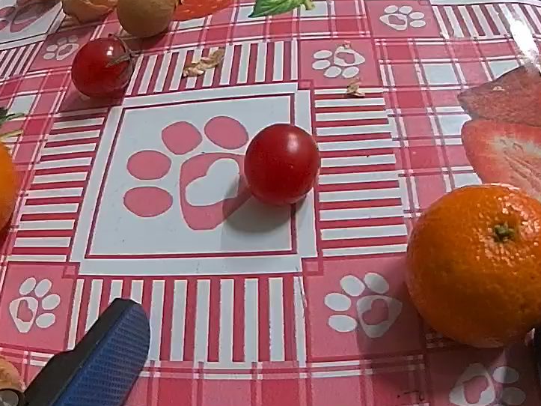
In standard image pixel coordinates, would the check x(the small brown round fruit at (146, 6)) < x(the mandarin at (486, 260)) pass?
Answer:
Yes.
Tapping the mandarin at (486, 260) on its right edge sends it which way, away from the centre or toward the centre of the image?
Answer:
Toward the centre.
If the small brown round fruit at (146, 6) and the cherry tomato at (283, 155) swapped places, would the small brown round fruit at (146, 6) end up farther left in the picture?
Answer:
No.
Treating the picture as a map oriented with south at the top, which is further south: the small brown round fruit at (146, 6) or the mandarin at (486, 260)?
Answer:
The small brown round fruit.
